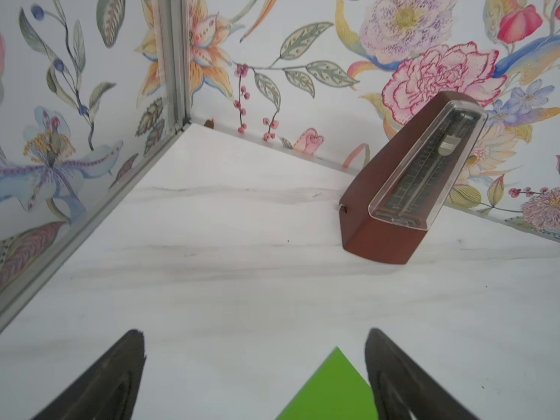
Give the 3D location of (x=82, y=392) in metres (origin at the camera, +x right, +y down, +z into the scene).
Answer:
(-0.051, 0.044, 0.061)

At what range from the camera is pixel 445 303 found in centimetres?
35.4

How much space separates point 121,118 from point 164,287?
26.9cm

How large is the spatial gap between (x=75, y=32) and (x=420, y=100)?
19.56 inches

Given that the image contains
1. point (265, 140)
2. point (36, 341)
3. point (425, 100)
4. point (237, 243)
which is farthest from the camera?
point (265, 140)

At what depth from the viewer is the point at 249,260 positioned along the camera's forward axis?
1.055ft

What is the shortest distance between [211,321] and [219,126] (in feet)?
1.27

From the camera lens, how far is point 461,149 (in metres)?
0.27

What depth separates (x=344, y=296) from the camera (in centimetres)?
32.4

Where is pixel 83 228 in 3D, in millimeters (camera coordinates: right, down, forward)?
(-291, 25, 344)

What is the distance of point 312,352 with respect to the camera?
0.27m

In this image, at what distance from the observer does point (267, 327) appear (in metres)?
0.28

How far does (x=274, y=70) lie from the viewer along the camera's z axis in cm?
44.0

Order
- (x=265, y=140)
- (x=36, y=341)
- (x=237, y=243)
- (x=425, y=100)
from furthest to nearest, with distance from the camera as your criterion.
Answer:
(x=265, y=140), (x=425, y=100), (x=237, y=243), (x=36, y=341)

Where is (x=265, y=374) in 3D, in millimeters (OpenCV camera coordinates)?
(-15, 149, 249)

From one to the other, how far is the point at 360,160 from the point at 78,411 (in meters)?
0.53

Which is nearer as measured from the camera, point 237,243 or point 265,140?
point 237,243

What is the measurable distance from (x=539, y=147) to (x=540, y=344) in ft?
0.95

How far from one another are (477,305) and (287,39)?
1.490 feet

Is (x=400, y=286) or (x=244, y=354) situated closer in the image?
(x=244, y=354)

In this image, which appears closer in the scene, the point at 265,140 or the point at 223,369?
the point at 223,369

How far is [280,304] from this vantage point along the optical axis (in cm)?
29.7

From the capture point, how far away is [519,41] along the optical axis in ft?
1.21
